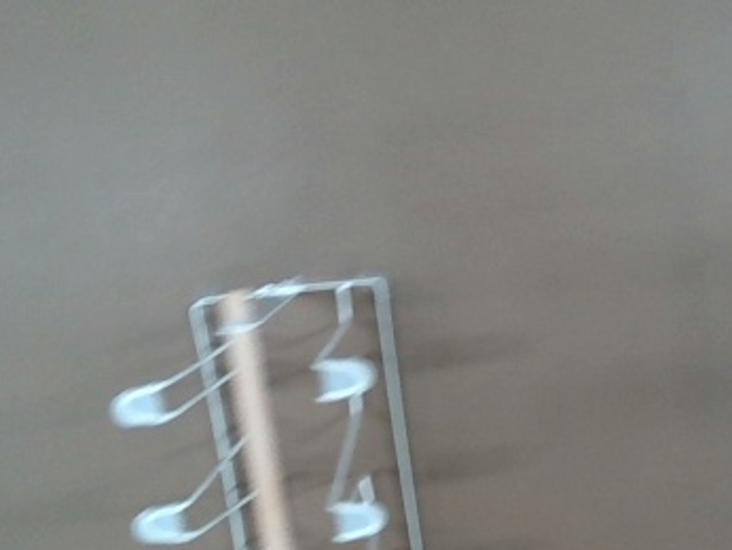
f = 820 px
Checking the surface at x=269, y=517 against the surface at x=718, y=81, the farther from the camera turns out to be the surface at x=718, y=81.
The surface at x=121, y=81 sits 59.5 cm from the camera.
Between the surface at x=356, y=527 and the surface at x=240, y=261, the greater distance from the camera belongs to the surface at x=240, y=261.
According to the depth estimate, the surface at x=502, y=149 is 57.9 cm from the camera.
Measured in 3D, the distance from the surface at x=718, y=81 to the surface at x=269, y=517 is 42.1 cm.
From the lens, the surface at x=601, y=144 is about 57.4 cm away.
